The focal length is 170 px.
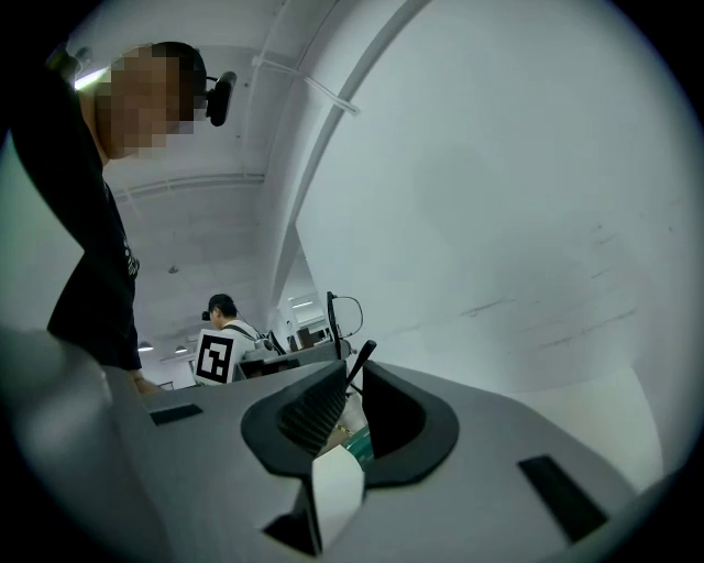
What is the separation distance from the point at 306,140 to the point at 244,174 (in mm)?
1615

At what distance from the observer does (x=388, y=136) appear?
0.514 metres

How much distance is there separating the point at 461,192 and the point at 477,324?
1.244ft

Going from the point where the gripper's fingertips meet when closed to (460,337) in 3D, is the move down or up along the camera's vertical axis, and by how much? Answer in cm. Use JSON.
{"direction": "down", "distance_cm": 13.6}

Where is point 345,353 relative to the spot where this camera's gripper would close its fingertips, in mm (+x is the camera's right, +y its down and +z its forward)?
(-3, 41, 88)

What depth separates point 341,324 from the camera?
1088 mm

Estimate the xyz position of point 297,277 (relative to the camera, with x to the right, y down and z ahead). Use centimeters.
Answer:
(-170.1, -0.1, 484.5)

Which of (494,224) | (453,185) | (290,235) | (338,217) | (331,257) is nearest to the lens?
(494,224)

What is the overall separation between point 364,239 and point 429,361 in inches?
22.82

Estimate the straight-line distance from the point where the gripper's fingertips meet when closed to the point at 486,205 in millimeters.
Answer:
479

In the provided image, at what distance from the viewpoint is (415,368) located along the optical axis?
2.075 feet

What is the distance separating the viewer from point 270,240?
7.840 ft

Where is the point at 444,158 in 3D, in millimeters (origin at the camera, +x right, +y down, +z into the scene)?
(265, -348, 389)

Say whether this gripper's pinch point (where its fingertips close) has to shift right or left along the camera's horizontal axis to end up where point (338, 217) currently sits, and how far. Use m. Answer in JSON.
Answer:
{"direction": "left", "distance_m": 0.080}

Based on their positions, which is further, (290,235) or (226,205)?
(226,205)

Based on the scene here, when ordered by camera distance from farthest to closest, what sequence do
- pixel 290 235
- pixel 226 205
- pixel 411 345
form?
pixel 226 205
pixel 290 235
pixel 411 345

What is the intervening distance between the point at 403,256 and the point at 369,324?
0.417m

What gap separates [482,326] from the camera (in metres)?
0.399

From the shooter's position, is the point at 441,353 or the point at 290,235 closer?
the point at 441,353

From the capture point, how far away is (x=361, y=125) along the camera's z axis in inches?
23.79

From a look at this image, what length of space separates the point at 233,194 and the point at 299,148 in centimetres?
204.4

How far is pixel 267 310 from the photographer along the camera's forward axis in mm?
4707

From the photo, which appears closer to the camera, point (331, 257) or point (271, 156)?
point (331, 257)

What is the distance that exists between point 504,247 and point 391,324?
1.697ft

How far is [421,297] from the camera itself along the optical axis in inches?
21.94

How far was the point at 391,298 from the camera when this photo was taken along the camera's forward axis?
0.679 metres

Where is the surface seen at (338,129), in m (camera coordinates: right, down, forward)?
(-0.087, -0.818, 0.732)
